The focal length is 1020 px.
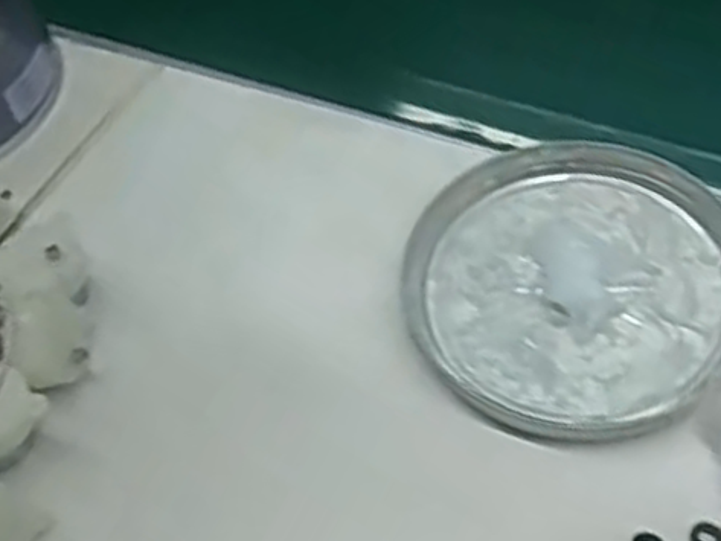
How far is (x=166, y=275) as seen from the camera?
0.406m

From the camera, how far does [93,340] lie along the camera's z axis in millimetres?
393

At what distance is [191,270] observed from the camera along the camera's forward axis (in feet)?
1.334

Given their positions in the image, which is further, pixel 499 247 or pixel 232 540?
pixel 499 247

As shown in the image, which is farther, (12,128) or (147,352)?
(12,128)

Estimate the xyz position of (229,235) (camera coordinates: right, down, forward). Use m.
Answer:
(-0.052, -0.014, 0.419)

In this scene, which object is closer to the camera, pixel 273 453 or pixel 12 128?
pixel 273 453

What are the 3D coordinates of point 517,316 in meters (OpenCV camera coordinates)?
(0.060, 0.017, 0.387)

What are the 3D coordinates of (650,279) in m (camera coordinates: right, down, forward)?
(0.111, 0.004, 0.387)

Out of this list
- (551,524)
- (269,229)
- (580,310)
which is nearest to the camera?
(551,524)

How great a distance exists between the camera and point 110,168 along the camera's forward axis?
1.486ft

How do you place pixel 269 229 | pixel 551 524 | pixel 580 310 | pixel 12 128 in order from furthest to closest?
pixel 12 128 → pixel 269 229 → pixel 580 310 → pixel 551 524

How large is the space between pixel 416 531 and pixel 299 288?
4.23 inches

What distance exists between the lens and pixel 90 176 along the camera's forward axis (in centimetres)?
44.9

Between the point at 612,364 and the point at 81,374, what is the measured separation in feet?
0.628

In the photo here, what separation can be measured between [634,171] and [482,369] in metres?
0.113

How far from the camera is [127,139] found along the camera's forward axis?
18.39 inches

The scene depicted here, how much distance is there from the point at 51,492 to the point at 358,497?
4.06 inches

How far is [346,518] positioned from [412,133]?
0.182 m

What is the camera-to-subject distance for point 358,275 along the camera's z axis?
40.0cm

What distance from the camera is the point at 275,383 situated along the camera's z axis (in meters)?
0.375

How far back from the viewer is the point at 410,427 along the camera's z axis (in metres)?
0.358

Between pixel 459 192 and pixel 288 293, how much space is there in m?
0.082
